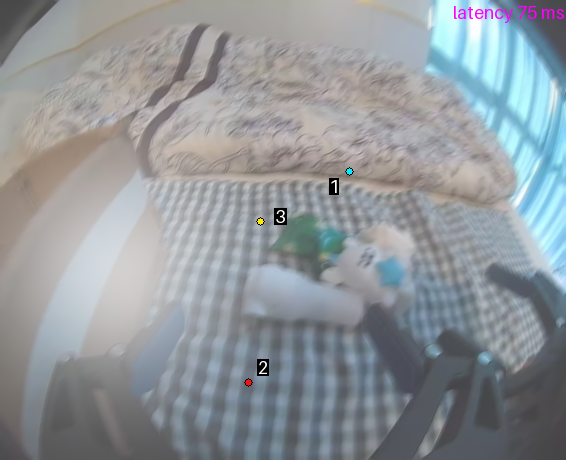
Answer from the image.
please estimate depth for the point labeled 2 14 cm.
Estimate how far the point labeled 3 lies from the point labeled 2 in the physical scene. 18 cm.
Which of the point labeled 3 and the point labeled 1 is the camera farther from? The point labeled 1.
